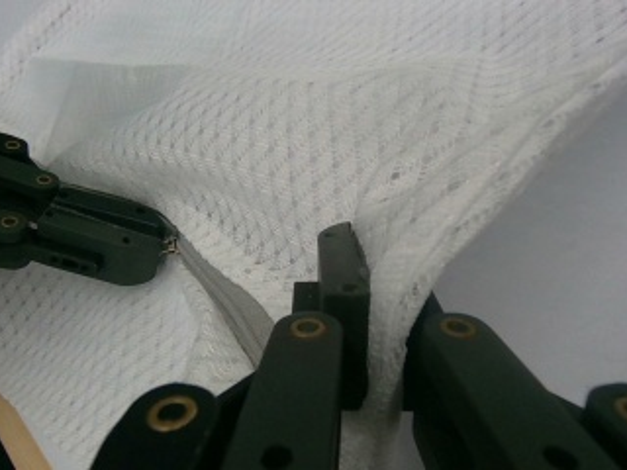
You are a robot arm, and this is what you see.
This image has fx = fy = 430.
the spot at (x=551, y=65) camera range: 0.118 m.
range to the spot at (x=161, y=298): 0.170 m.
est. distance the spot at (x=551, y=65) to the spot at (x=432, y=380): 0.101 m.
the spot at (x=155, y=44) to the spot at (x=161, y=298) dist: 0.155 m.
